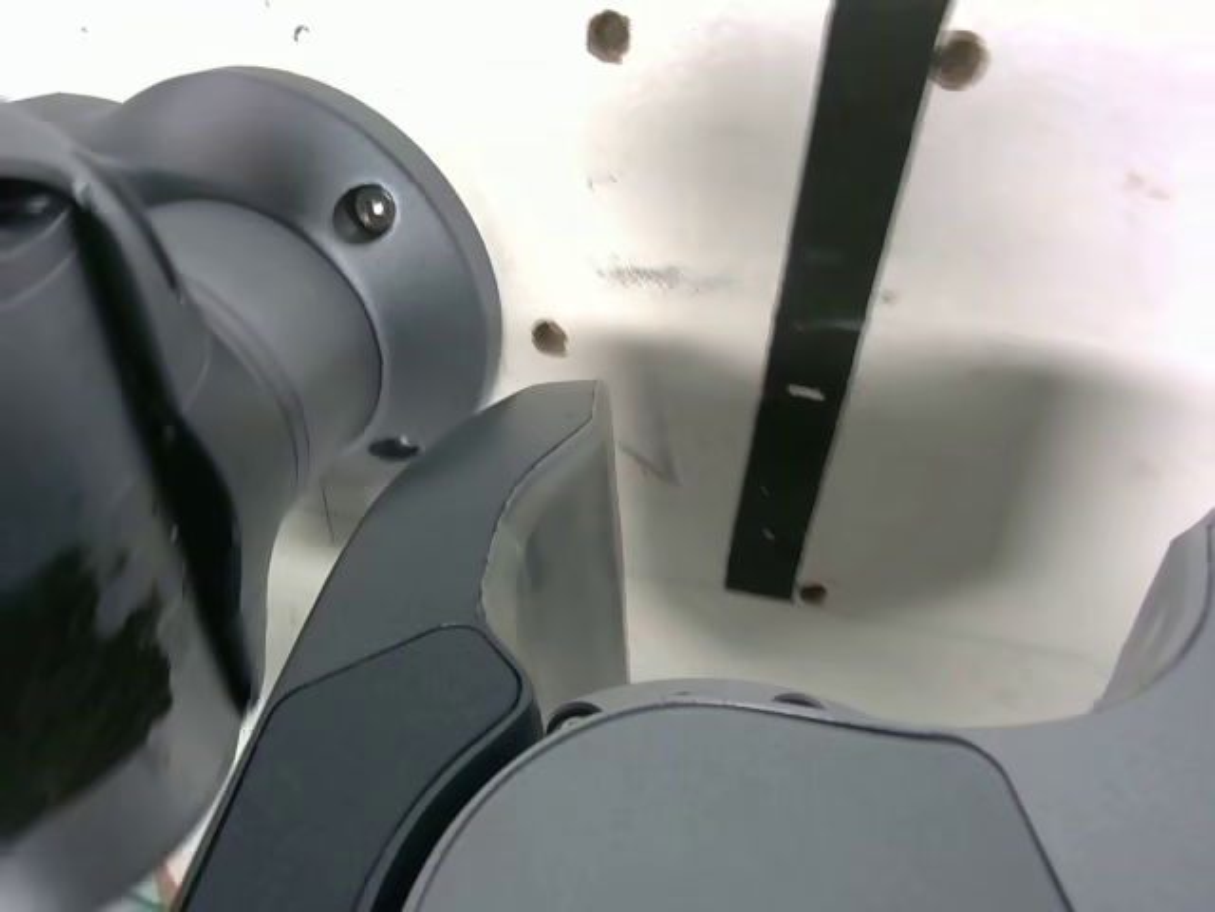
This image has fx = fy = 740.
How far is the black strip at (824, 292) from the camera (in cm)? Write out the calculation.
Actual size ≈ 1.9 cm
Endpoints: (783, 284), (872, 302)
Apparent size = √((872 - 783)² + (302 - 284)²) = 91 px
Distance = focal length × actual size / apparent size = 740 × 1.9 / 91 = 15.5 cm
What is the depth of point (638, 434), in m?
0.192
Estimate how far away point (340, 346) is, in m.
0.155
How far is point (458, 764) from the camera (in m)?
0.062
